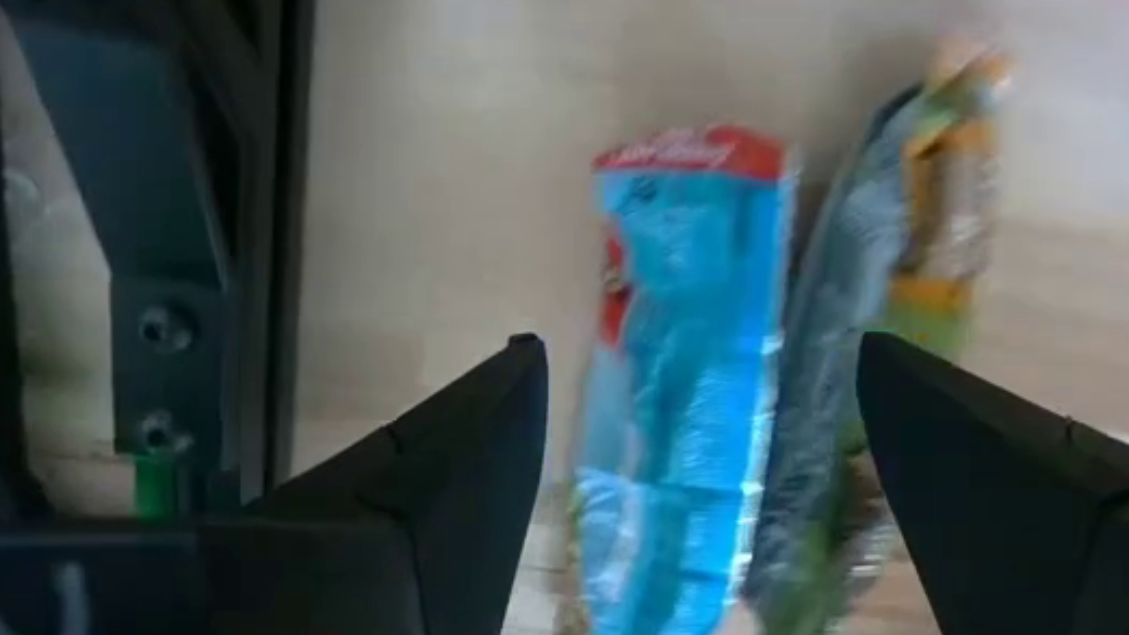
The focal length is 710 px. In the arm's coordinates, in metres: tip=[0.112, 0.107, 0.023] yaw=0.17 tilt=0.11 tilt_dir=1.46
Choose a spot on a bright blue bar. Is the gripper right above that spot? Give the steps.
Bright blue bar: pixel (679, 365)
Spot straight below the gripper: (718, 362)
Offset right in the image ≈ -0.005 m
Offset up in the image ≈ -0.002 m
Image right, in the arm's axes = (cos(yaw), sin(yaw)) = (cos(0.17), sin(0.17)) = (0.986, 0.169)
Image up, in the arm's axes = (-sin(yaw), cos(yaw)) = (-0.169, 0.986)
Move = offset right × image right + offset up × image up = -0.005 × (0.986, 0.169) + (-0.002) × (-0.169, 0.986) = (-0.005, -0.003) m
Target = tip + move = (0.112, 0.107) + (-0.005, -0.003) = (0.107, 0.104) m
Length of the move = √((-0.005)² + (-0.003)²) = 0.006 m
Lined up (within 0.02 m)? 0.006 < 0.02, so yes
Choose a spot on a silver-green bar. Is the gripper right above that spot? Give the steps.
Silver-green bar: pixel (885, 300)
Spot straight below the gripper: (718, 362)
Offset right in the image ≈ 0.030 m
Offset up in the image ≈ 0.006 m
Image right, in the arm's axes = (cos(yaw), sin(yaw)) = (cos(0.17), sin(0.17)) = (0.986, 0.169)
Image up, in the arm's axes = (-sin(yaw), cos(yaw)) = (-0.169, 0.986)
Move = offset right × image right + offset up × image up = 0.030 × (0.986, 0.169) + 0.006 × (-0.169, 0.986) = (0.029, 0.011) m
Target = tip + move = (0.112, 0.107) + (0.029, 0.011) = (0.141, 0.118) m
Length of the move = √(0.029² + 0.011²) = 0.031 m
Lined up (within 0.02 m)? 0.031 ≥ 0.02, so no
